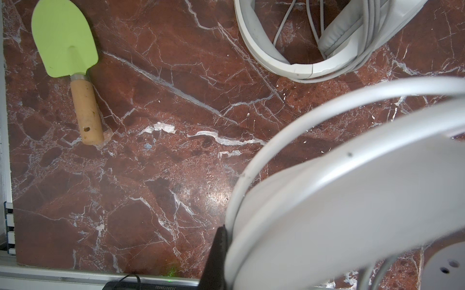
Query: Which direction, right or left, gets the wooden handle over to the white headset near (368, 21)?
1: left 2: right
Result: 2
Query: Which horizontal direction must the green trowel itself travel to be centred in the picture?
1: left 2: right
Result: 2
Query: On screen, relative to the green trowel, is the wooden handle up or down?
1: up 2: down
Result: 2
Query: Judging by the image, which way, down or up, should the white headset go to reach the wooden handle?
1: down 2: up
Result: 1
